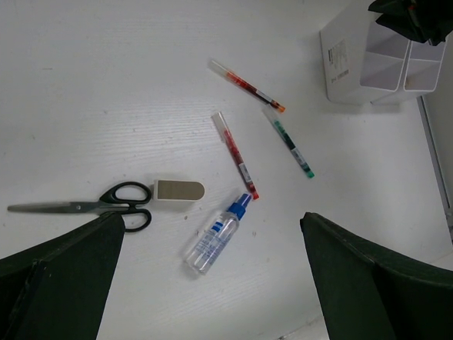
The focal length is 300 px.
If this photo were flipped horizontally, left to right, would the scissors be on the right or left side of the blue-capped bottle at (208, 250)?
Right.
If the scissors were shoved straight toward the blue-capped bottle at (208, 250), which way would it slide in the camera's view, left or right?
Right.
